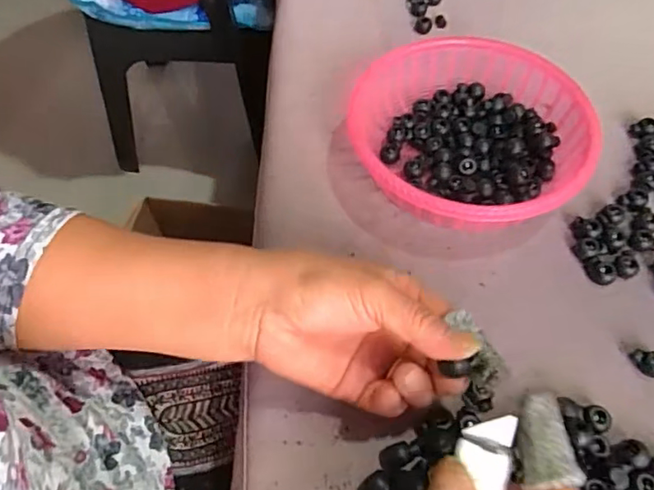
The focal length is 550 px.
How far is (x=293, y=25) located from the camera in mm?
538

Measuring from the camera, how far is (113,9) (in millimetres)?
866

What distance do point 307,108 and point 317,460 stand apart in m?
0.281

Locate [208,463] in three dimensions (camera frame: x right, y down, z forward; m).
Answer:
(-0.091, 0.168, 0.418)

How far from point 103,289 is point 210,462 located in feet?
0.631

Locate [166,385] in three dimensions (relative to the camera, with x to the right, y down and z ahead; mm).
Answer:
(-123, 108, 418)

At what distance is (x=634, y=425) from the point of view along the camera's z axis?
321mm

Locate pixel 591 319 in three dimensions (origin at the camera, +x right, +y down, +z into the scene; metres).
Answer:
(0.172, 0.048, 0.359)

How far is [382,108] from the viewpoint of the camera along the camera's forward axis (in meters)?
0.440

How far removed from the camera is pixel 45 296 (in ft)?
0.982

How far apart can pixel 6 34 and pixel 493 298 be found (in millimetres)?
1493

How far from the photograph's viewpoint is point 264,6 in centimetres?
86.1

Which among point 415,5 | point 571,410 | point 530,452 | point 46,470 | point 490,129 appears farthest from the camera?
point 415,5

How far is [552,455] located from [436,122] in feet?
0.933

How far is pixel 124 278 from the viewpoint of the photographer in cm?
29.2

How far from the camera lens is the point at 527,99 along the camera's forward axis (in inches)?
17.26

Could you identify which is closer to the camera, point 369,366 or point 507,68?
point 369,366

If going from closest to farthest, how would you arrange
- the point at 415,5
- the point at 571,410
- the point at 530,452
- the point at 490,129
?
the point at 530,452 → the point at 571,410 → the point at 490,129 → the point at 415,5

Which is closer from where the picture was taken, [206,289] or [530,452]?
[530,452]

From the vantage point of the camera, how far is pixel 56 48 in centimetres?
136.6

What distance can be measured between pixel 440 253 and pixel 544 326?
8.2 cm

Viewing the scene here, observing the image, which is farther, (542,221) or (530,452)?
(542,221)

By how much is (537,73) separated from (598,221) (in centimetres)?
12.6
